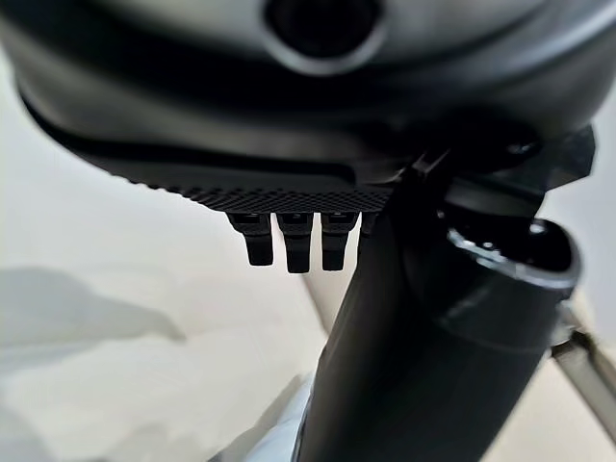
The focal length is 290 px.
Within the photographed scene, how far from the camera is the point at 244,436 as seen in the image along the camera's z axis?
0.818 feet

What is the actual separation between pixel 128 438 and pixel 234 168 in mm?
208

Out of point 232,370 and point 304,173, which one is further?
point 232,370

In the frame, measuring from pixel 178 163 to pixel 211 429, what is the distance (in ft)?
0.790

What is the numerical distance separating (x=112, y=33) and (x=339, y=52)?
0.034 meters

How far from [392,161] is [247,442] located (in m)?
0.276

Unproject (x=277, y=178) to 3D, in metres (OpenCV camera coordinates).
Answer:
(-0.010, -0.015, 0.068)

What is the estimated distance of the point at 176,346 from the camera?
238mm

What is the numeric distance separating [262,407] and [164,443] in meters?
0.099

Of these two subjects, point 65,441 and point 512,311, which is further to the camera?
point 65,441

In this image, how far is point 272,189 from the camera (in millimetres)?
75

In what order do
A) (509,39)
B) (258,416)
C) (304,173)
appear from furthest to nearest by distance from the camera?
(258,416) → (304,173) → (509,39)

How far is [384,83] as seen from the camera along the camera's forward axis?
48 mm

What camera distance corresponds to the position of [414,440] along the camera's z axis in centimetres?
7.0

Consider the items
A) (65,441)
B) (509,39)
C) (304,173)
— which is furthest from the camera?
(65,441)

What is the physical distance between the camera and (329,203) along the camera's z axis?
0.283ft

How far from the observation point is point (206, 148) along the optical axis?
0.188 feet

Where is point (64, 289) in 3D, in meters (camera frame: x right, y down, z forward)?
(-0.170, 0.031, 0.193)

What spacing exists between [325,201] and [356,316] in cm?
3.4

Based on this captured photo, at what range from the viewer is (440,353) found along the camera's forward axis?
6.1 cm

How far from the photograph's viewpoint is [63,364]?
17.3cm

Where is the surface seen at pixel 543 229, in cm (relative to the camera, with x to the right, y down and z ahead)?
(4.7, -0.3, 6.2)
